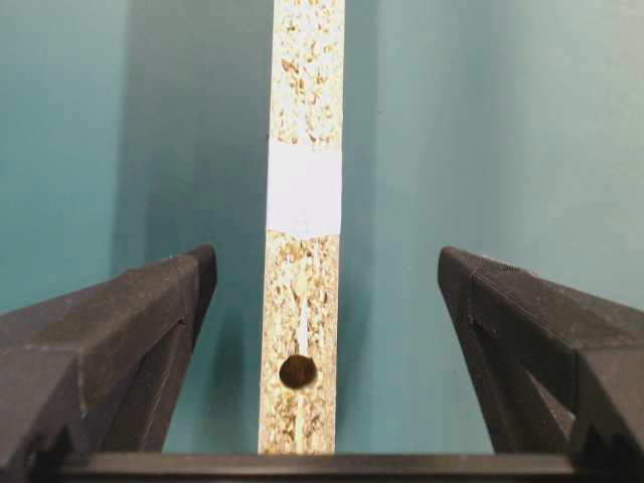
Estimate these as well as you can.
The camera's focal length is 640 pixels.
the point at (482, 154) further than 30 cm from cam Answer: No
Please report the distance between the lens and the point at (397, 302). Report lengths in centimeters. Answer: Roughly 18.2 cm.
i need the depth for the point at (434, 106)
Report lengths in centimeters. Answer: Roughly 18.7 cm from the viewpoint.
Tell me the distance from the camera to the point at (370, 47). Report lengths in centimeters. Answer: Depth: 18.7 cm.
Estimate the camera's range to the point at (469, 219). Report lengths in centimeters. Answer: Estimated at 18.5 cm.
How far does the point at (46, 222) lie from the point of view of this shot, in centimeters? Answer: It's about 17.7 cm away.
